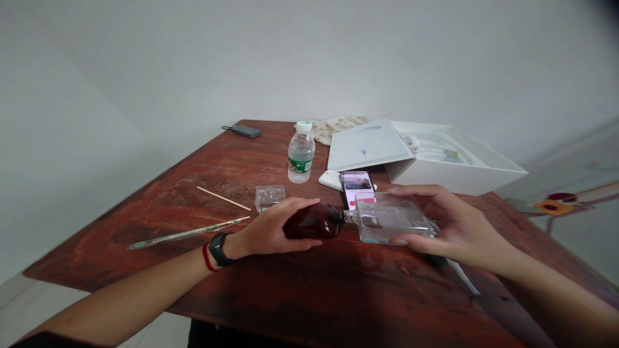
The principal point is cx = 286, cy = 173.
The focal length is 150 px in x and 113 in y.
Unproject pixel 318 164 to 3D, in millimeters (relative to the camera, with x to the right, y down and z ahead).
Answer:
(113, -42, 528)

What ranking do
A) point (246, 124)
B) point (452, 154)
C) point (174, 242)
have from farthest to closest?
point (246, 124) → point (452, 154) → point (174, 242)

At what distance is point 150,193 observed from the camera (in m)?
0.412

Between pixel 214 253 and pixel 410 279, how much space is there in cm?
33.4

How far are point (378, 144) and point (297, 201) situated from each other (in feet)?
1.194

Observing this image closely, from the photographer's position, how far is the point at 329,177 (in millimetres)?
433

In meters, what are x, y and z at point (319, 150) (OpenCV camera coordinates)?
(0.132, -0.125, 0.603)

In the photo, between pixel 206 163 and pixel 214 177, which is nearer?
pixel 214 177

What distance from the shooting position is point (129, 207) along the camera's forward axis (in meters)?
0.377

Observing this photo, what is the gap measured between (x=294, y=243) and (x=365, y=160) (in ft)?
1.119

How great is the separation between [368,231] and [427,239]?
0.059 meters

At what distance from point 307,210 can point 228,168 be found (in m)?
0.361

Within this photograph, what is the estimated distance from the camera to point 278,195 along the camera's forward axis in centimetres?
34.2

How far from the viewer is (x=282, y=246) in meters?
0.231

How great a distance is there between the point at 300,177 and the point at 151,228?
1.253 feet

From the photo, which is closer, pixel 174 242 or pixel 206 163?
pixel 174 242

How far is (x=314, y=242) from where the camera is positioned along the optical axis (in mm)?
231

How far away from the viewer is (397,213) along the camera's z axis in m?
0.227

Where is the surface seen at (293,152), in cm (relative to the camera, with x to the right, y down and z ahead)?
(1.9, -6.5, 35.7)

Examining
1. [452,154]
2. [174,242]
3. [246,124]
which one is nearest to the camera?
[174,242]

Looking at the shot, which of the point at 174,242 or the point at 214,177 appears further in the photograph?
the point at 214,177

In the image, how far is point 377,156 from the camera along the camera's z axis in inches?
16.22

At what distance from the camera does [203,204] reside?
1.275ft
